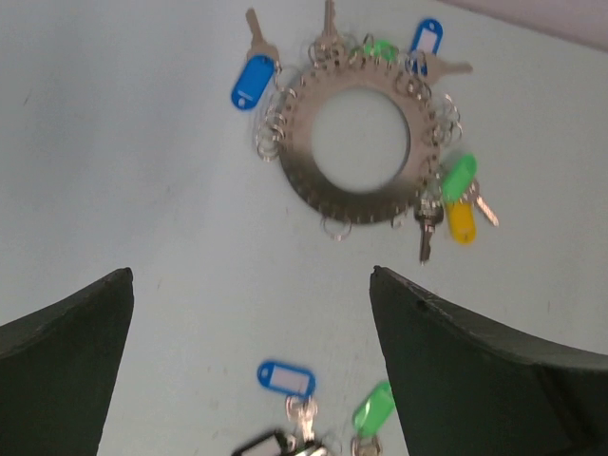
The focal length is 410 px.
One statement says the yellow tag @ 461,213 is right of the image centre; another says it is left. Which should be accepted, the first or the second?
1: the first
2: the second
Answer:
1
With x counting up from the image's left edge, would assigning the yellow tag @ 461,213's x to the blue tag @ 259,68 by mistake give an x that is too large or too small?
1: too small
2: too large
Answer:
2
Suppose a calibration error shifted a marker from the green-tagged key @ 374,410 to the blue tag @ 259,68. In which direction is the shift, left or right?
1: right
2: left
Answer:
2
To crop the yellow tag @ 461,213 out of the photo while keeping the green-tagged key @ 374,410, which edge should you trim from: bottom or top?
1: bottom
2: top
Answer:
2
Suppose a robot must pull the green key @ 461,176, not push it, so it lines up with the image centre. Which side of the green key @ 461,176 should the gripper hold, right or left?
1: left
2: right
Answer:
1
